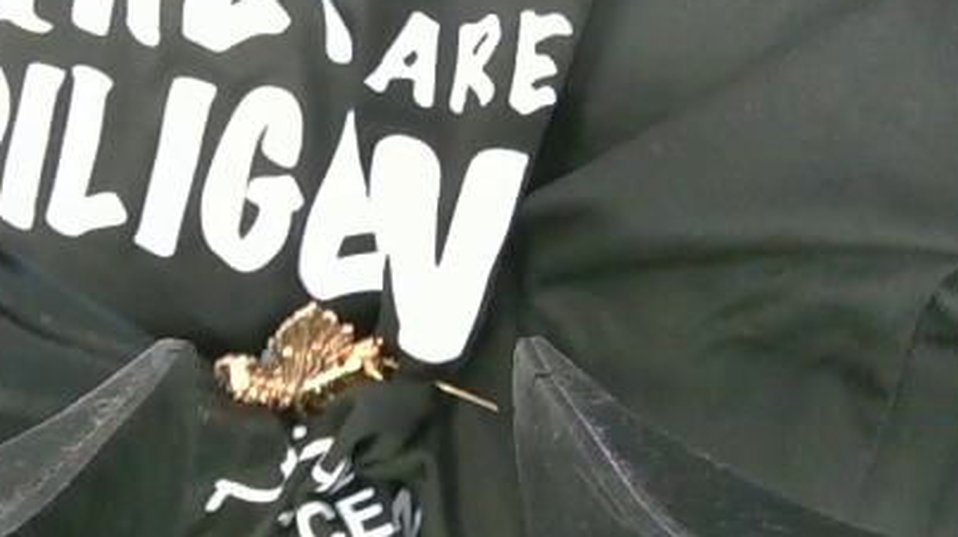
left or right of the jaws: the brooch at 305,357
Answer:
left
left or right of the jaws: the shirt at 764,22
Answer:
right
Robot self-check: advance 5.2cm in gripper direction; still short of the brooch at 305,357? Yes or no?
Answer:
no
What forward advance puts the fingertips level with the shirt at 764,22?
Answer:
Approx. 0.068m.
